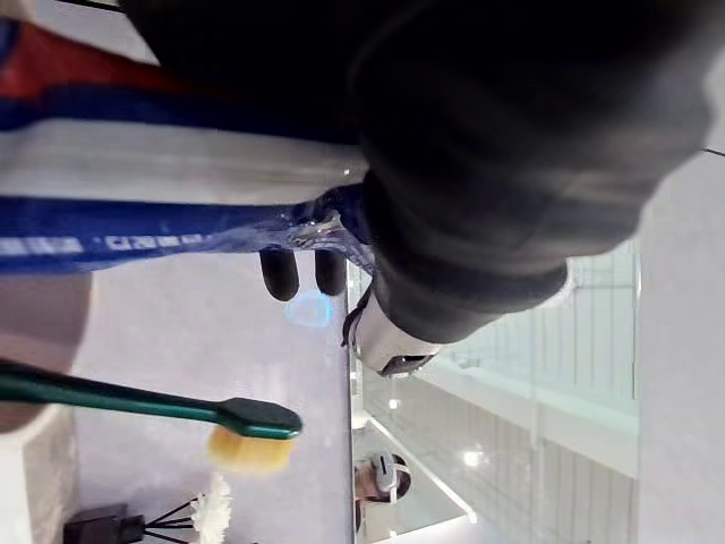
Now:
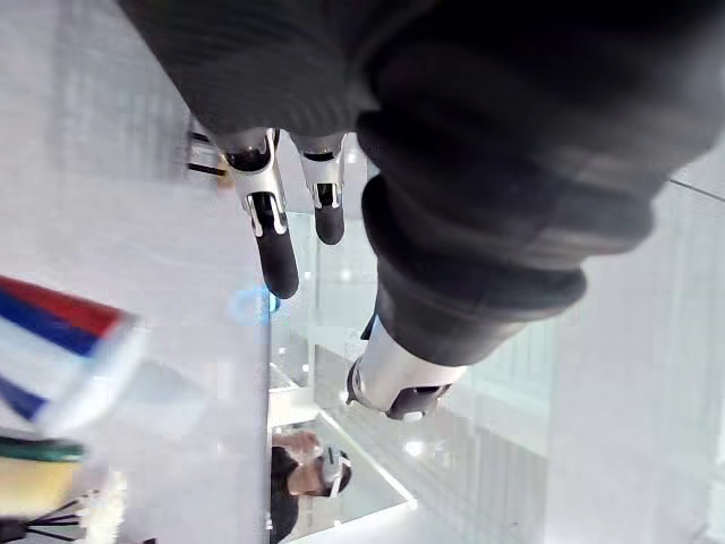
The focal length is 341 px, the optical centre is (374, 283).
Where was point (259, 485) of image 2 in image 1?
[343, 493]
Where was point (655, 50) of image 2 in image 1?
on the gripper
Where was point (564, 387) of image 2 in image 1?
[645, 393]
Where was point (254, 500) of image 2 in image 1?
[339, 507]
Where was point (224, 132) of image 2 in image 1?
on the gripper
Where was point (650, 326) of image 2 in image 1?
out of view
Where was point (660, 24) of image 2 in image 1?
on the gripper
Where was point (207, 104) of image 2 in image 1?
on the gripper
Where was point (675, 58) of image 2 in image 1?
on the gripper
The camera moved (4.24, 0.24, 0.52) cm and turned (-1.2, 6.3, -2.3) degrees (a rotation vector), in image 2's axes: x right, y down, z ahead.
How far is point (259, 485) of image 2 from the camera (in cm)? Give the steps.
Same point in image 1: (343, 493)
Lens distortion: small
Without the rotation = (343, 493) rotated by (1.2, -6.3, 2.3) degrees = (297, 485)
Parallax in x = 297 - 259 = 38 px
Pixels from centre = 297 - 374 = -77 px
Depth = (focal length * move right - pixels from centre * move ahead) / parallax = (341 * 4.24 - (-77) * 0.52) / 38 = (1445.84 - (-40.04)) / 38 = 1485.88 / 38 = 39.1 cm
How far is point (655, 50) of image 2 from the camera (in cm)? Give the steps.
Same point in image 1: it moves with the camera, so can't triangulate
Depth by eye ≈ 3.7 cm
